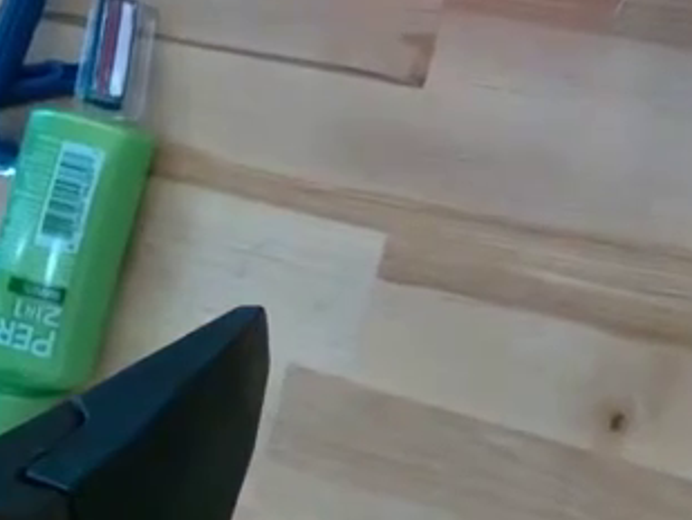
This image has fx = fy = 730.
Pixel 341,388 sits 218mm from the camera.
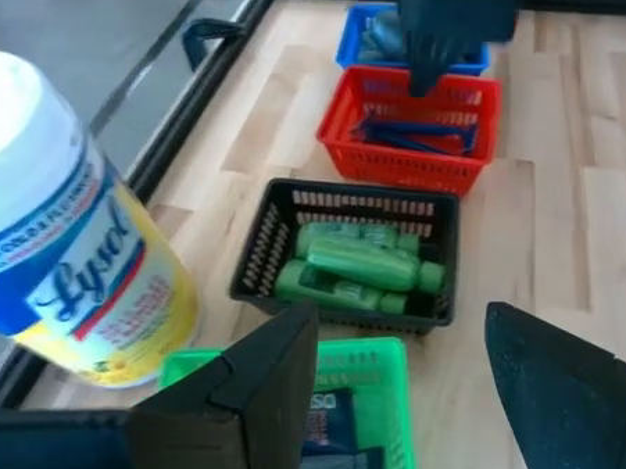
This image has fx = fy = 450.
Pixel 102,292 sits 266mm from the camera.
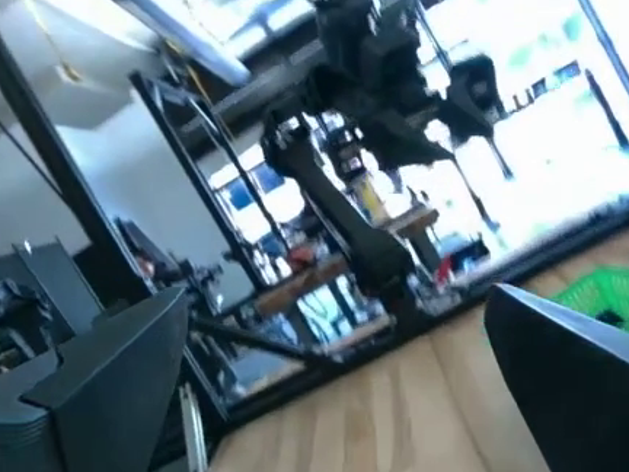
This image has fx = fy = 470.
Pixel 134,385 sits 79mm from the camera.
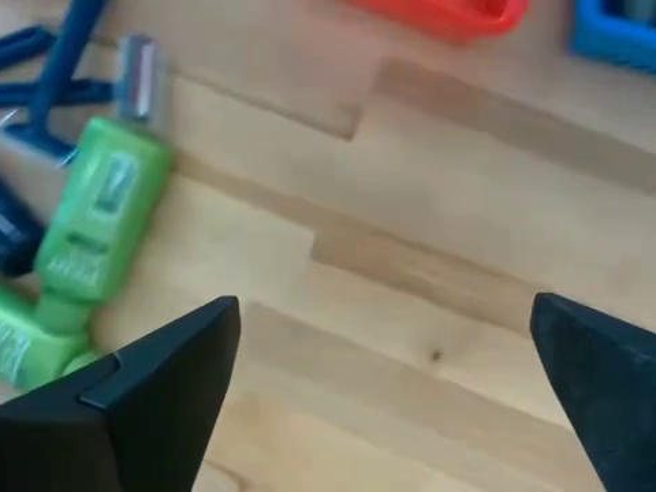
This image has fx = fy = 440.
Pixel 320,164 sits 211mm from the camera.
